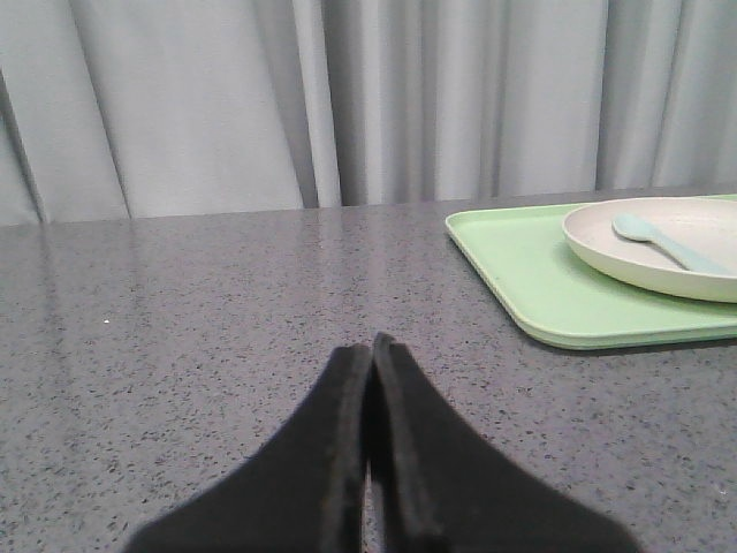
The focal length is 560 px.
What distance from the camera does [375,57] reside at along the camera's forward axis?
24.02 inches

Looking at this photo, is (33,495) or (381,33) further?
(381,33)

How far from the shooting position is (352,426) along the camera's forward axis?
84 millimetres

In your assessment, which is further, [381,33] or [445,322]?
[381,33]

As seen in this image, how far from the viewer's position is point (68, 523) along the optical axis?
0.219 m

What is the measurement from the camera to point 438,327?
0.359 metres

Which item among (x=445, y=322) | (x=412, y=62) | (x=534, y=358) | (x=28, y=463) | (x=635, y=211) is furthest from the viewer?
(x=412, y=62)

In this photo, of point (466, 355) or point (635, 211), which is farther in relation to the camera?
point (635, 211)

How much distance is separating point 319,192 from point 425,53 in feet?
0.647

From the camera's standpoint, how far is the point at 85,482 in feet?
0.788

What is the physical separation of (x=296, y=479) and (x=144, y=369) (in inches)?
11.36

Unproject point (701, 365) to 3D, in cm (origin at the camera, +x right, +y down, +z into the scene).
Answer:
(17.8, 6.1, 30.5)

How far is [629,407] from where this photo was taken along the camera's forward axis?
273 mm

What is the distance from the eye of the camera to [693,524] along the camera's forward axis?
0.205 m

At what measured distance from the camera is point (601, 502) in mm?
217

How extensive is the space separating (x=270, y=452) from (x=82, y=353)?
0.320m

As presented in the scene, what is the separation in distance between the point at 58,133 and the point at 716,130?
0.751 m

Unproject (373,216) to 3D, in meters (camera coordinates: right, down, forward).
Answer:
(0.005, -0.038, 0.616)

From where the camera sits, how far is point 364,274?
45.2cm

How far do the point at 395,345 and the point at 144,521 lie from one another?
0.159 metres

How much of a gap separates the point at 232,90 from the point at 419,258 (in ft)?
0.950

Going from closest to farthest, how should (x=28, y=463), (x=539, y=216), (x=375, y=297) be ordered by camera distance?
(x=28, y=463)
(x=375, y=297)
(x=539, y=216)

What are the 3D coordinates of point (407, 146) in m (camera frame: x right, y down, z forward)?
(0.045, -0.124, 0.671)
